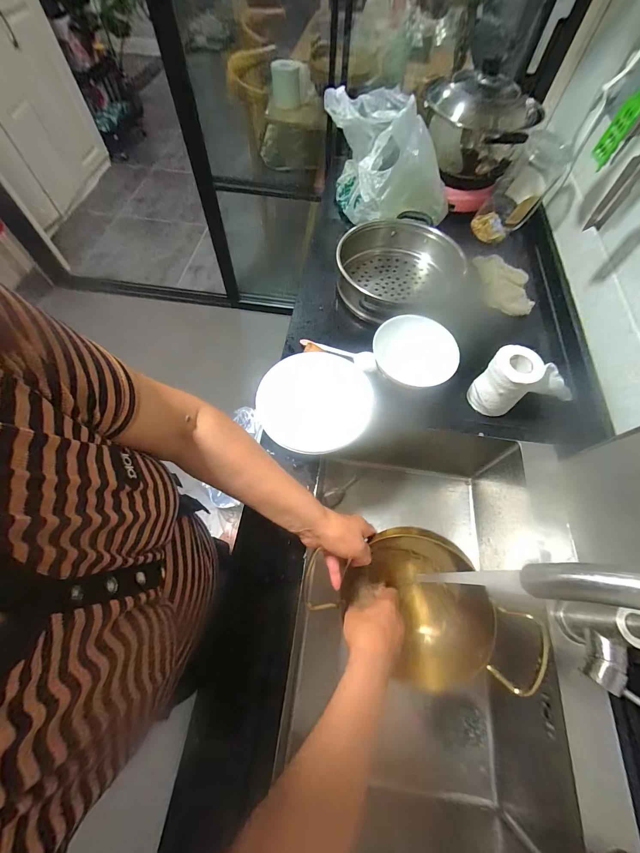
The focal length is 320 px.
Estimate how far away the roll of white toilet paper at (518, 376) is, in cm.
56.2
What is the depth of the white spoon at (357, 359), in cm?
63.8
